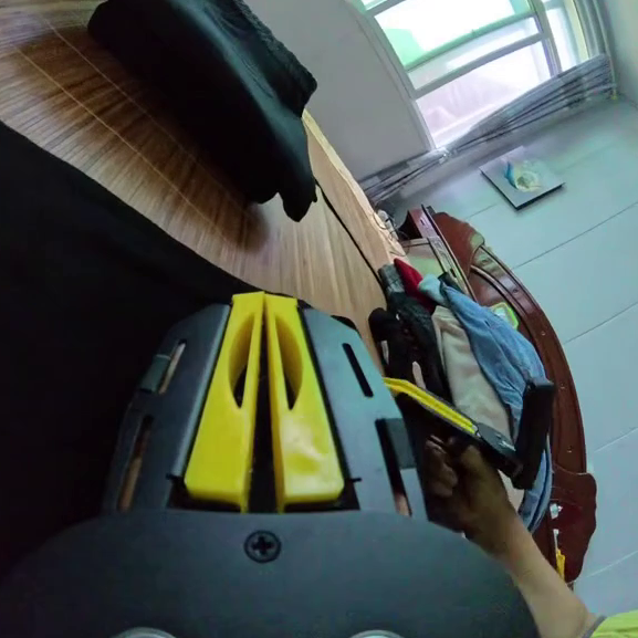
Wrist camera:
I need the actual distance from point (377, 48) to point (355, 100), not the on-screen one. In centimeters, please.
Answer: Approximately 59 centimetres.
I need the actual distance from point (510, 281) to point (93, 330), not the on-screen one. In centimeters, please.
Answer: Approximately 290 centimetres.
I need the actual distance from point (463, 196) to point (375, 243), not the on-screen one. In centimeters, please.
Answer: Approximately 223 centimetres.
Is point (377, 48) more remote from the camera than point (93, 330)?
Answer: Yes.
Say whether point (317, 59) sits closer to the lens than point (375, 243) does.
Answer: No.
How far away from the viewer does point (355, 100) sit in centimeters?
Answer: Approximately 271 centimetres.
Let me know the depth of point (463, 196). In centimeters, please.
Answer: Approximately 323 centimetres.
